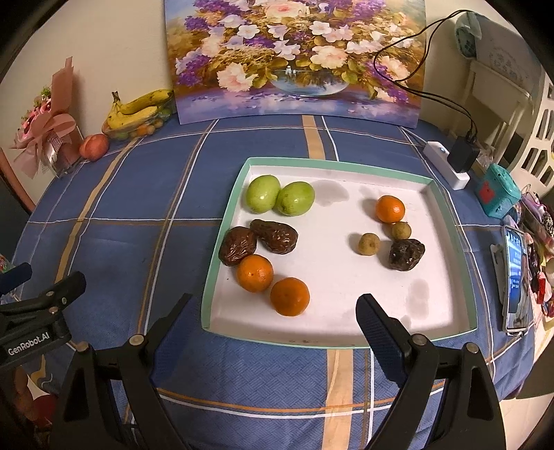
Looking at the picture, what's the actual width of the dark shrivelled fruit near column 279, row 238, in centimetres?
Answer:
Approximately 3 centimetres.
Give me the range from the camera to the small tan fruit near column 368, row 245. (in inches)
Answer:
Approximately 8 inches.
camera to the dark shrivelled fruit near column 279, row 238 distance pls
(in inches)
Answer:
Approximately 8 inches.
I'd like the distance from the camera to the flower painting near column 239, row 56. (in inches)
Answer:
Approximately 12 inches.
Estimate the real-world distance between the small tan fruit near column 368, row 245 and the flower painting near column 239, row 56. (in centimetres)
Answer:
Approximately 44 centimetres.
